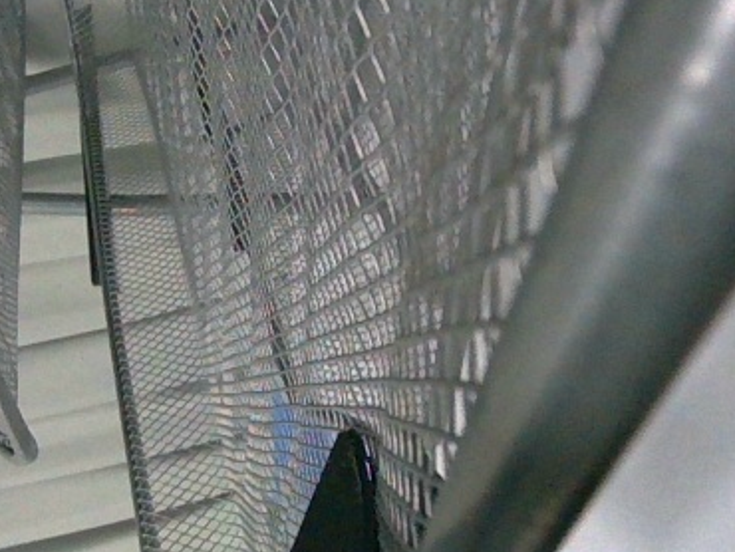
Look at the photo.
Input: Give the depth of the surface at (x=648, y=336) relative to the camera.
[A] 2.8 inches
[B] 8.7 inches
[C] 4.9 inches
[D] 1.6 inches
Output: A
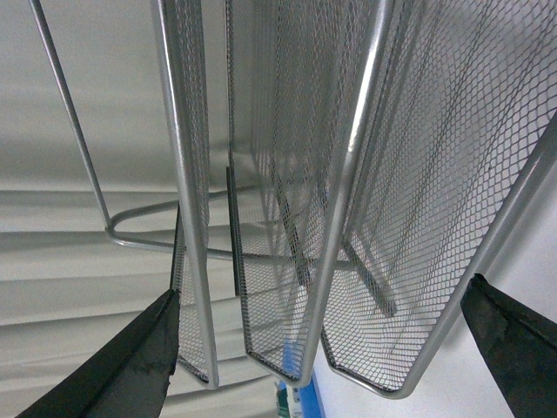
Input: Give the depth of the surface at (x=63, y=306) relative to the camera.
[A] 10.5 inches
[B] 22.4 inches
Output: B
